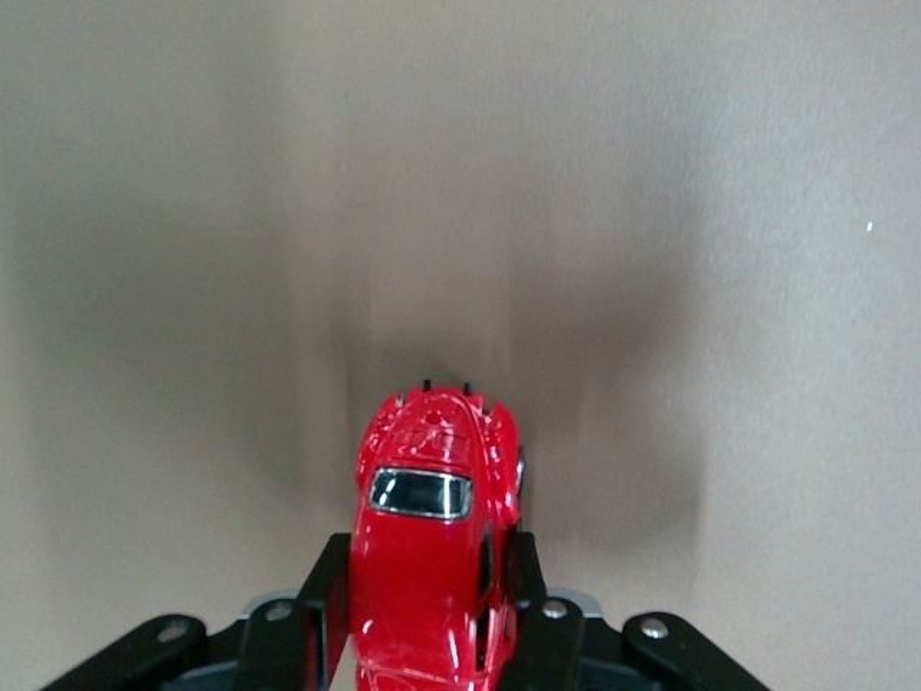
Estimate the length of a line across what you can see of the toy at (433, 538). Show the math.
Actual span ≈ 3.8 cm
Opposite edges: (351, 535), (505, 542)
Span in the image = √((505 − 351)² + (542 − 535)²) = 154 px
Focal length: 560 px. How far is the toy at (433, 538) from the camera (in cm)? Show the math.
Depth = focal length × actual span ÷ span in the image = 560 × 3.8 ÷ 154 = 13.8 cm
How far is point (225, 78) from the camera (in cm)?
16.3
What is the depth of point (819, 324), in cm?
13.8
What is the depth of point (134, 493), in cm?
20.9
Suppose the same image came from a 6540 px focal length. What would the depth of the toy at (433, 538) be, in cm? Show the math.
Depth = focal length × actual span ÷ span in the image = 6540 × 3.8 ÷ 154 = 161.4 cm
